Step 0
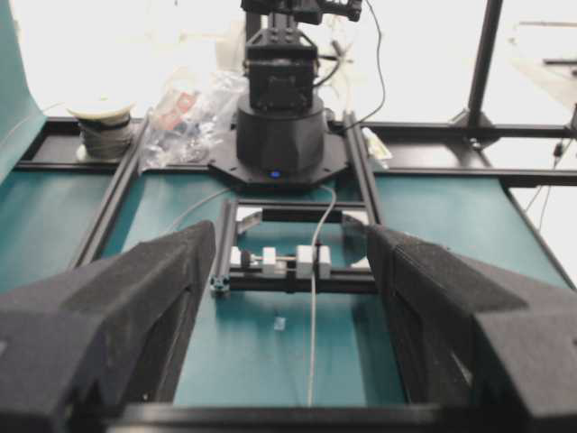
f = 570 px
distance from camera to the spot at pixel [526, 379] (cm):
8.8
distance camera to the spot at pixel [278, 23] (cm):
73.8
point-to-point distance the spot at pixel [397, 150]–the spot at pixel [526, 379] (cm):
83.9
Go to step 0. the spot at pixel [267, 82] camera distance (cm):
72.7
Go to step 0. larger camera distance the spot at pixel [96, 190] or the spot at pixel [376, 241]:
spot at pixel [96, 190]
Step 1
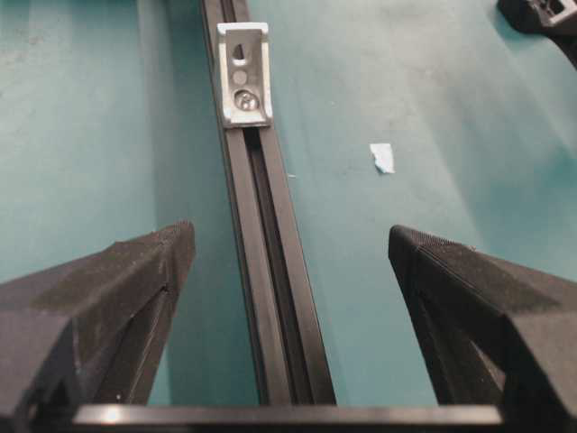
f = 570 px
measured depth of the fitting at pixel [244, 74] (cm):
22.5
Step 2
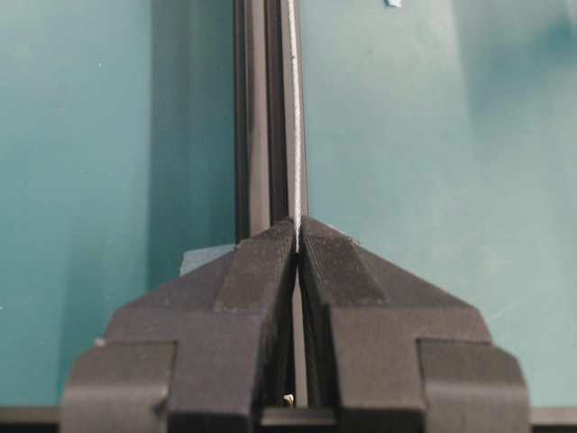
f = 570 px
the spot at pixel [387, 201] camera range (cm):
23.2
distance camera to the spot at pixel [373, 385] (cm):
5.9
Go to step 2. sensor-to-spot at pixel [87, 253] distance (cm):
19.4
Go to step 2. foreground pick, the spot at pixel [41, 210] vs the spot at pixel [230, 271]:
spot at pixel [230, 271]
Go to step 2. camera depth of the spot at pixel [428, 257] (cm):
13.6
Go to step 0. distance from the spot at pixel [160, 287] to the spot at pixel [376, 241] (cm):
6.1
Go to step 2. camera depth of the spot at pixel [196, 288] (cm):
8.0
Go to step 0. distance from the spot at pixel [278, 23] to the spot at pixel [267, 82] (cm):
8.1
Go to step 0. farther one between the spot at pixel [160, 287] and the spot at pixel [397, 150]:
spot at pixel [397, 150]
